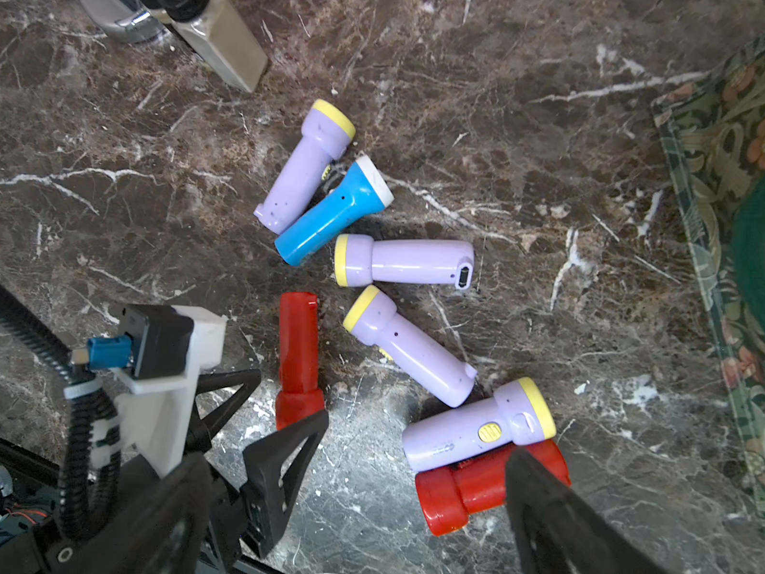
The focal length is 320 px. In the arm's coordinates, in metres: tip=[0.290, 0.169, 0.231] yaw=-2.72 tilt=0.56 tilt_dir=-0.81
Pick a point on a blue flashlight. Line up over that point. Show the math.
Blue flashlight: at (363, 195)
Spot straight below the gripper: (401, 363)
Gap right in the picture: about -0.032 m
Gap up in the picture: about 0.136 m
Picture right, in the arm's axes = (cos(yaw), sin(yaw)) = (cos(-2.72), sin(-2.72)) = (-0.912, -0.409)
Picture up, in the arm's axes = (-sin(yaw), cos(yaw)) = (0.409, -0.912)
Move = gap right * picture right + gap up * picture up = -0.032 * (-0.912, -0.409) + 0.136 * (0.409, -0.912) = (0.085, -0.111) m
Target = tip + move = (0.290, 0.169) + (0.085, -0.111) = (0.375, 0.058) m
Distance to move = sqrt(0.085^2 + (-0.111)^2) = 0.140 m
Lined up before the move (within 0.02 m)? 0.140 >= 0.02, so no
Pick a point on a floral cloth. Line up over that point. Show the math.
Floral cloth: at (718, 118)
Spot straight below the gripper: (401, 363)
Gap right in the picture: about 0.236 m
Gap up in the picture: about 0.179 m
Picture right, in the arm's axes = (cos(yaw), sin(yaw)) = (cos(-2.72), sin(-2.72)) = (-0.912, -0.409)
Picture up, in the arm's axes = (-sin(yaw), cos(yaw)) = (0.409, -0.912)
Move = gap right * picture right + gap up * picture up = 0.236 * (-0.912, -0.409) + 0.179 * (0.409, -0.912) = (-0.142, -0.260) m
Target = tip + move = (0.290, 0.169) + (-0.142, -0.260) = (0.148, -0.091) m
Distance to move = sqrt((-0.142)^2 + (-0.260)^2) = 0.296 m
Lined up before the move (within 0.02 m)? 0.296 >= 0.02, so no
